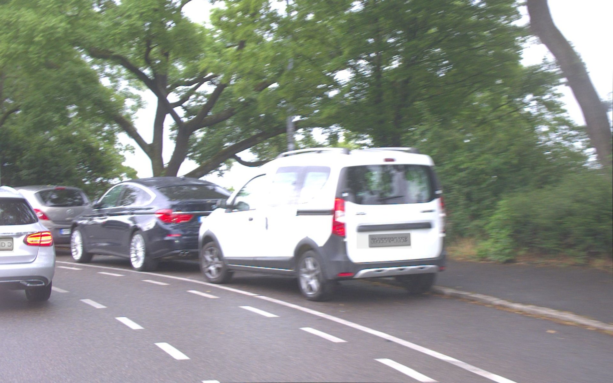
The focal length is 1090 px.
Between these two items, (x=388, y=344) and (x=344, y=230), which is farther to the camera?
(x=344, y=230)

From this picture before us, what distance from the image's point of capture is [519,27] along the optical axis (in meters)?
21.6

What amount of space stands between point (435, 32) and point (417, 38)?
736mm

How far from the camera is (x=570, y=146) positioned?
19203 mm

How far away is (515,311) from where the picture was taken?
470 inches

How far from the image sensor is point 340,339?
10.4 meters

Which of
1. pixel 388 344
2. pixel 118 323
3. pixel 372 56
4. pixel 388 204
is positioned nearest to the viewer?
pixel 388 344

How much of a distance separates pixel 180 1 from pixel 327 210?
14.4m

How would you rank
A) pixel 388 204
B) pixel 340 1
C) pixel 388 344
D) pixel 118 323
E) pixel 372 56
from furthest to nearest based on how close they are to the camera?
pixel 340 1 > pixel 372 56 > pixel 388 204 > pixel 118 323 > pixel 388 344

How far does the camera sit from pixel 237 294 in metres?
14.4

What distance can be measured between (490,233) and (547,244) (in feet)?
8.47

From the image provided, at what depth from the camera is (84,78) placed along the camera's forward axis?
99.7ft

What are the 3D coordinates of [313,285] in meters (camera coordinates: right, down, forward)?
(0.10, 1.18, 13.25)

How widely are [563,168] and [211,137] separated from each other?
1948 cm

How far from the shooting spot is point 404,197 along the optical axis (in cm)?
1364

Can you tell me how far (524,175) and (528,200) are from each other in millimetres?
2942

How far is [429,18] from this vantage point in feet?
61.6

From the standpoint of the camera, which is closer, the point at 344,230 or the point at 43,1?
the point at 344,230

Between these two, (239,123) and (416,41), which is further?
(239,123)

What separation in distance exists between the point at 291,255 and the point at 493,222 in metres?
5.38

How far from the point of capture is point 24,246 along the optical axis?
12.3 metres

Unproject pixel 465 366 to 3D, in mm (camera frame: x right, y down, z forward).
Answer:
(1306, 1440, 8872)

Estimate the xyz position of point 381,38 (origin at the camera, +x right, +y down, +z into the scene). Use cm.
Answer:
(145, -278, 2059)
